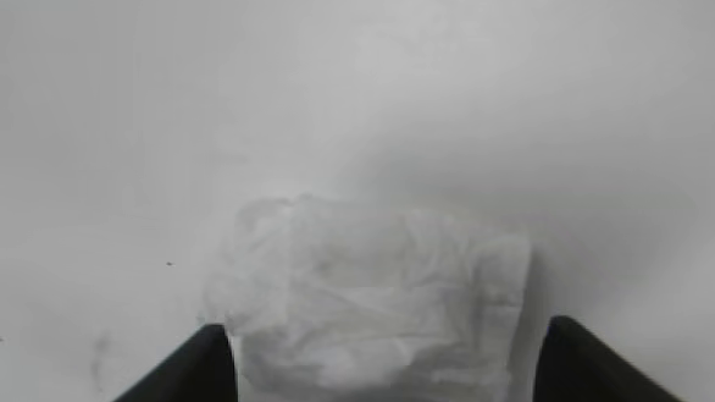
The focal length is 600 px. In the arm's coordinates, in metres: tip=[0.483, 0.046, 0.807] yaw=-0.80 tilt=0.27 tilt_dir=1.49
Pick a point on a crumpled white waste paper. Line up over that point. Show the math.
Crumpled white waste paper: at (373, 297)
Spot straight below the gripper: (392, 358)
Offset right in the picture: about -0.004 m
Offset up in the picture: about 0.011 m
Picture right, in the arm's axes = (cos(yaw), sin(yaw)) = (cos(-0.80), sin(-0.80)) = (0.697, -0.717)
Picture up, in the arm's axes = (-sin(yaw), cos(yaw)) = (0.717, 0.697)
Move = offset right * picture right + offset up * picture up = -0.004 * (0.697, -0.717) + 0.011 * (0.717, 0.697) = (0.005, 0.011) m
New position = tip + move = (0.483, 0.046) + (0.005, 0.011) = (0.488, 0.057) m
Distance to move = sqrt(0.005^2 + 0.011^2) = 0.012 m
Lined up before the move (within 0.02 m)? 0.012 < 0.02, so yes
